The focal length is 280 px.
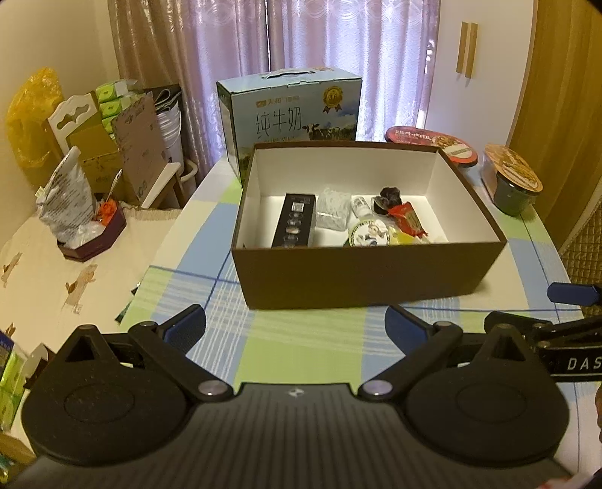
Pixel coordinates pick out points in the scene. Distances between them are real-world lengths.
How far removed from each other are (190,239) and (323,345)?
0.913ft

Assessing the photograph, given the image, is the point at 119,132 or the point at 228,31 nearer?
the point at 119,132

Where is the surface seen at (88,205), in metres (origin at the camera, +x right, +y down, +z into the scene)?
(-0.779, -0.125, 0.840)

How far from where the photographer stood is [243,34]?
110.0cm

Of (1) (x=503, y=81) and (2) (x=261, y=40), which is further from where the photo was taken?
(2) (x=261, y=40)

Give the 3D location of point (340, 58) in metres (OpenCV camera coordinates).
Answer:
(0.221, -0.880, 1.156)

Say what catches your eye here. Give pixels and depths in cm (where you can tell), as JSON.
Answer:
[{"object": "brown open box", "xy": [360, 274], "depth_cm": 30.9}, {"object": "blue milk carton", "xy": [294, 113], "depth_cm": 47.7}, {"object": "small white bottle", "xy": [360, 207], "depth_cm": 49.3}, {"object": "clear plastic pack", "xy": [332, 210]}, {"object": "round badge", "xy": [368, 233], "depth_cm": 40.4}, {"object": "red snack wrapper", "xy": [408, 222], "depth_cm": 42.7}]

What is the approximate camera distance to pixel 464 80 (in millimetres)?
775

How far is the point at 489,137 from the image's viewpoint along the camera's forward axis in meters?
0.661

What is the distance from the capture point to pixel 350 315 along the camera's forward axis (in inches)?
13.94

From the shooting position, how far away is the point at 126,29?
43.13 inches

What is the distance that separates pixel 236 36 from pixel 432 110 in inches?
41.37

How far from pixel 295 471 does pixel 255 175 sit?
44.1cm

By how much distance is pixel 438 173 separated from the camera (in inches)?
18.01

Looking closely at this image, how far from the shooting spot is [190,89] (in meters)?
1.293

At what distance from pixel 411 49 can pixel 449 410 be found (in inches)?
57.10

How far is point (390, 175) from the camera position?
488mm

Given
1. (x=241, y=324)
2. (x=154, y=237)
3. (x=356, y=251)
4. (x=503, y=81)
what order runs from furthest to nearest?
(x=154, y=237), (x=503, y=81), (x=241, y=324), (x=356, y=251)
